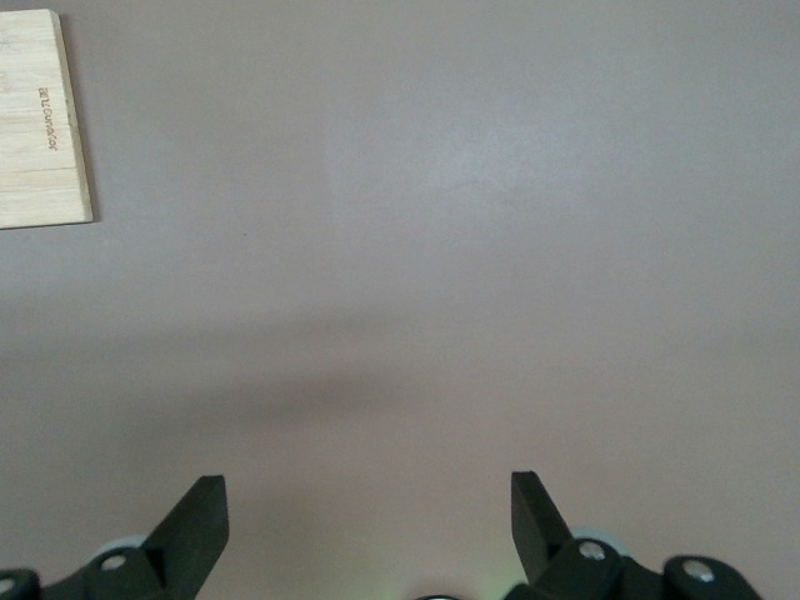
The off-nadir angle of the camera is 9°.
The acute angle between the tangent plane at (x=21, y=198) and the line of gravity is 88°.
